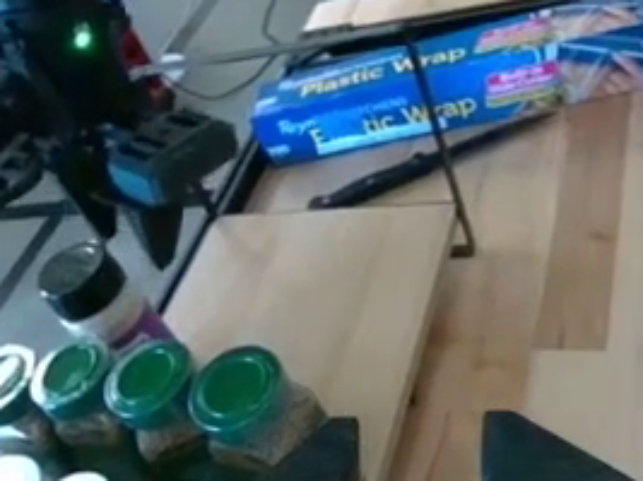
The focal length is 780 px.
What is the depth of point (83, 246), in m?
0.42
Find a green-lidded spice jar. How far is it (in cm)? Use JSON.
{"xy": [258, 414], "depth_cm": 32.4}
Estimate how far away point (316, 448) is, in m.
0.09
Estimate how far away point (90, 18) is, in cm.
35.2
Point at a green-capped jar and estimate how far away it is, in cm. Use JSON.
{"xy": [73, 369], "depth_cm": 38.0}
